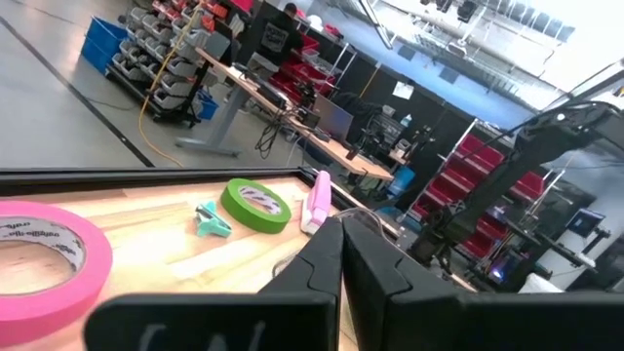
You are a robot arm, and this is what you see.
[request] How distant is the green tape roll from the gripper fingertips, in millimetres? Number only.
[reply] 394
